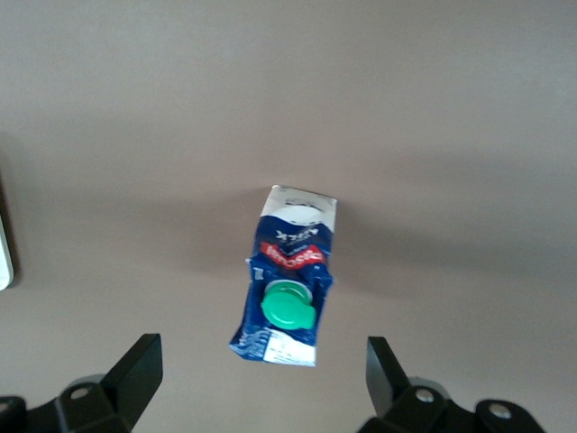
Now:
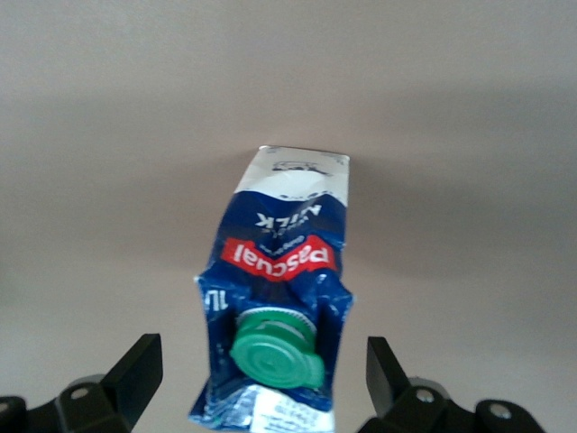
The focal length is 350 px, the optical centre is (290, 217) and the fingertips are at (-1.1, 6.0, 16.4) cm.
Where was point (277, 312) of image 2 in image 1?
[291, 283]
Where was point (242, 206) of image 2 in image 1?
[267, 224]
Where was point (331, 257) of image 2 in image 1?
[323, 257]
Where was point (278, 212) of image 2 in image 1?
[289, 231]
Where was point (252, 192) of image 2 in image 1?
[273, 217]
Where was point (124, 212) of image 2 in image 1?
[160, 222]
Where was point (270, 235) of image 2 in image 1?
[284, 244]
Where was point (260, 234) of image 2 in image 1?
[279, 242]
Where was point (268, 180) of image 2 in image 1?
[283, 210]
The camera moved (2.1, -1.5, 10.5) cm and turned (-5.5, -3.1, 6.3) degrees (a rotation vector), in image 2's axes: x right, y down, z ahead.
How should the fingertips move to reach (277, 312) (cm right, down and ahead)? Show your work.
Match in image 1: (291, 283)
Lens distortion: small
Without the rotation = (291, 283) rotated by (5.5, 3.1, -6.3) degrees = (315, 247)
Parallax in y = 247 - 312 = -65 px
Pixels from centre = 247 - 217 = 30 px
Depth = (focal length × move down - pixels from centre × move ahead) / parallax = (350 × (-1.5) - 30 × 10.5) / (-65) = (-525 - 315) / (-65) = -840 / (-65) = 12.9 cm
Right of the camera = (x - centre x) × depth / focal length = (277 - 290) × 12.9 / 350 = -0.5 cm
Down from the camera = (y - centre y) × depth / focal length = (312 - 217) × 12.9 / 350 = 3.5 cm
Offset = (right, down, depth) - fingertips = (-0.5, 3.5, 12.9) - (-1.1, 6.0, 16.4) = (0.6, -2.5, -3.5) cm
Between the fingers? no
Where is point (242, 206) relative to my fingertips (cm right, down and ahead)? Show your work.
Match in image 1: (267, 224)
Lens distortion: small
Without the rotation = (267, 224) rotated by (5.5, 3.1, -6.3) degrees = (285, 192)
Parallax in x = 285 - 242 = 43 px
Pixels from centre = 285 - 290 = -5 px
Depth = (focal length × move right - pixels from centre × move ahead) / parallax = (350 × 2.1 - (-5) × 10.5) / 43 = (735 - (-52.5)) / 43 = 787.5 / 43 = 18.3 cm
Right of the camera = (x - centre x) × depth / focal length = (242 - 290) × 18.3 / 350 = -2.5 cm
Down from the camera = (y - centre y) × depth / focal length = (206 - 217) × 18.3 / 350 = -0.6 cm
Offset = (right, down, depth) - fingertips = (-2.5, -0.6, 18.3) - (-1.1, 6.0, 16.4) = (-1.4, -6.6, 1.9) cm
Between the fingers? no
